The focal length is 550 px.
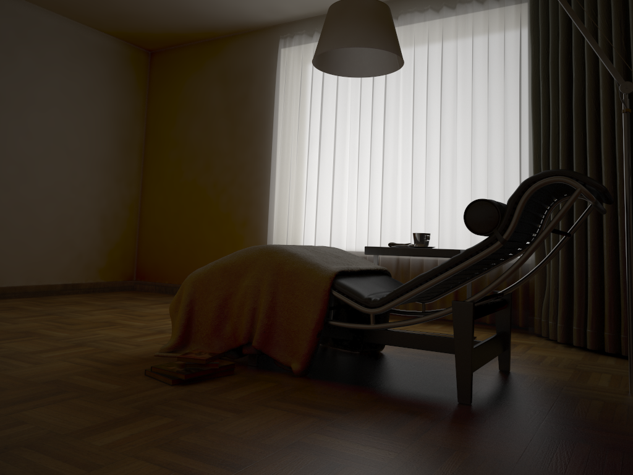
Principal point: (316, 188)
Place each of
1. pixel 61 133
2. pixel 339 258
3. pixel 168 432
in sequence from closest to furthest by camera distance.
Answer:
pixel 168 432 → pixel 339 258 → pixel 61 133

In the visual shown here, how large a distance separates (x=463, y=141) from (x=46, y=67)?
357 cm

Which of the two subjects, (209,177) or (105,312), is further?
(209,177)

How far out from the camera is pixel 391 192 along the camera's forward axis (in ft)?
13.3

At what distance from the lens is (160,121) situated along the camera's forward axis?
18.2ft

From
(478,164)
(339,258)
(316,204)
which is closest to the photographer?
(339,258)

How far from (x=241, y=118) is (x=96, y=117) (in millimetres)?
1400

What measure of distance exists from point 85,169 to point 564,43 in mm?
4093

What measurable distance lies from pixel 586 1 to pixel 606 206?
1.17 metres

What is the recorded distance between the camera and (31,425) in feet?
4.91

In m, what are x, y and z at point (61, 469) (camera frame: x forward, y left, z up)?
(1.22, 0.57, -0.63)

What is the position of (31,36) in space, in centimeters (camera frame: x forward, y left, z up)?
(463, 242, 129)

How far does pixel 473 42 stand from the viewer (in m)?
3.86

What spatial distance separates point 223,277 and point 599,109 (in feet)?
7.27

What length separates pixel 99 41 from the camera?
5.22 m

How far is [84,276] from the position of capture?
5020 millimetres

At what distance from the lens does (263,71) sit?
4.93 m

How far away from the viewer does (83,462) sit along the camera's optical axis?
1.26m

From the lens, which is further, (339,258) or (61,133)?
(61,133)

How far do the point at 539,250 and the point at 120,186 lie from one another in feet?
12.8

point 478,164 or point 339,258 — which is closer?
point 339,258

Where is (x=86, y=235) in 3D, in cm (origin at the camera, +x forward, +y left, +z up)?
(505, 212, -44)

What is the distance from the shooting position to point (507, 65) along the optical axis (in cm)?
372
